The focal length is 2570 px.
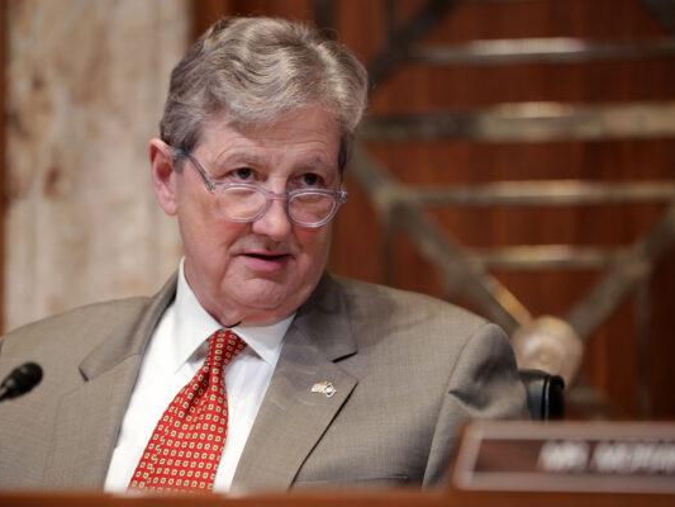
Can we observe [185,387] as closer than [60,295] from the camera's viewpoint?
Yes

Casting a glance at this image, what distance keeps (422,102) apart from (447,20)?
28 centimetres

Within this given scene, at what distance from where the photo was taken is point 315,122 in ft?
15.1

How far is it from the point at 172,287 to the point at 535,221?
3.48m

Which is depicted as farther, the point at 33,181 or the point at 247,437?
the point at 33,181

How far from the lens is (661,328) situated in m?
8.40

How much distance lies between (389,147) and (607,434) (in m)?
5.85

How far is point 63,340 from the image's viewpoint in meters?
5.15

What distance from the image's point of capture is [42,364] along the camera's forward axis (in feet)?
16.5

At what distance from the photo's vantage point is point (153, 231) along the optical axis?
25.4 ft

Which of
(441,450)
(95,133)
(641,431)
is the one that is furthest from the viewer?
(95,133)

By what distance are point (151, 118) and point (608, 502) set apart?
5.07 m

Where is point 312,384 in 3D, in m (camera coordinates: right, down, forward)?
(-0.05, 0.23, 4.59)

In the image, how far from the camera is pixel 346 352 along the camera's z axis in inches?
185

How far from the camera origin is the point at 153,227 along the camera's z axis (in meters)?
7.74

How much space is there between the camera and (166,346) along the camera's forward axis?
4.97 metres

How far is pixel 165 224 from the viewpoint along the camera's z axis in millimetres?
7731

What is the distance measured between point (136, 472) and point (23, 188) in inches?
138

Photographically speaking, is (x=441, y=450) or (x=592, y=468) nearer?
(x=592, y=468)

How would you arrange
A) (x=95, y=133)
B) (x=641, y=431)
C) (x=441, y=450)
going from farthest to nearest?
(x=95, y=133), (x=441, y=450), (x=641, y=431)

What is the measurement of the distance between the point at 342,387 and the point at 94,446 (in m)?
0.46

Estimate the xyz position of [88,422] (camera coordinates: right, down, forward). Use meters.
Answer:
(-0.45, 0.31, 4.69)

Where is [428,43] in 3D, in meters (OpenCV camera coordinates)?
(0.30, -0.70, 8.59)
